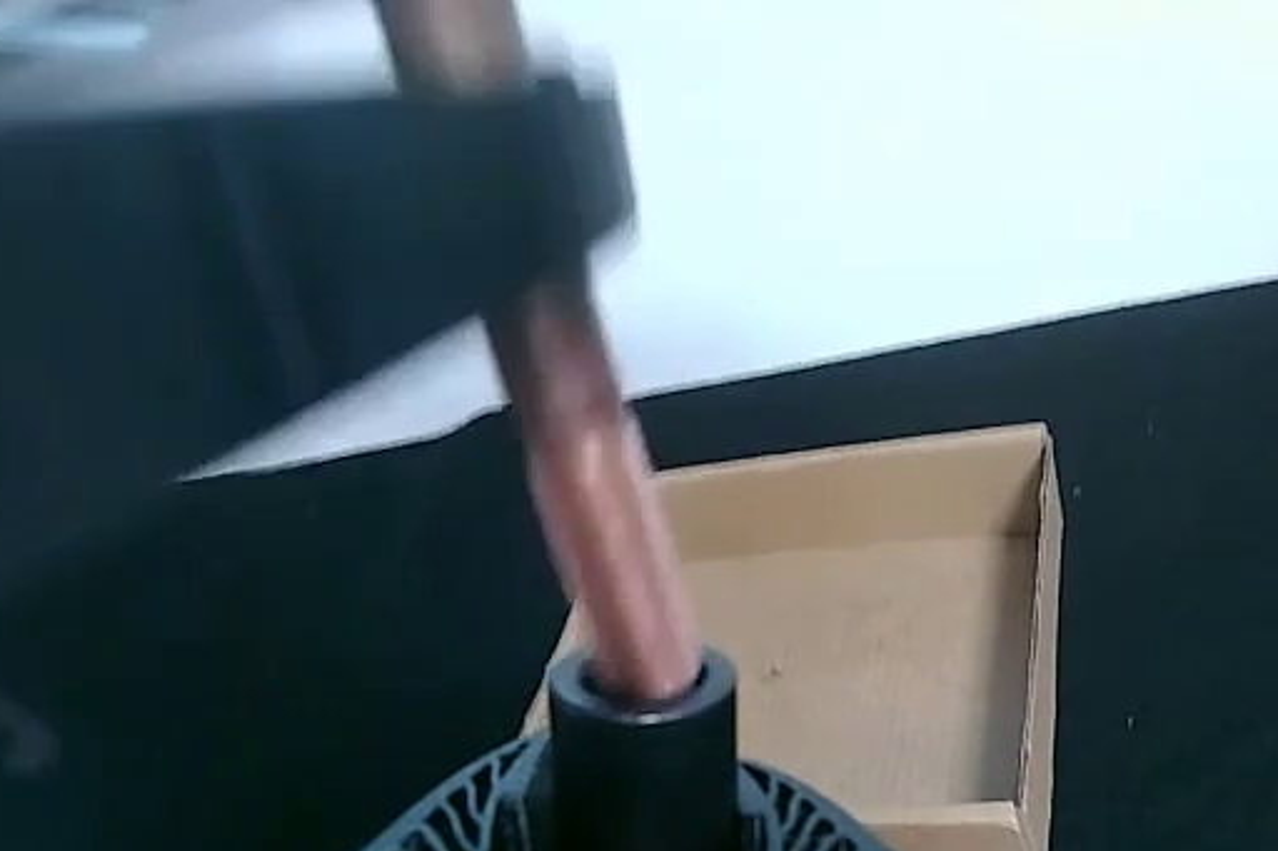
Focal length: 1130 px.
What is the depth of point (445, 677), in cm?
45.5
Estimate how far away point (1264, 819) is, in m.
0.292
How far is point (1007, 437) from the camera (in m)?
0.385
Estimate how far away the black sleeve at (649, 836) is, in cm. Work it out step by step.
True size: about 2.0 cm
Opposite edges: (556, 839), (743, 833)
Size in the image = sqrt((743 - 556)^2 + (839 - 833)^2) = 187 px
Depth = focal length * true size / size in the image = 1130 * 2.0 / 187 = 12.1 cm
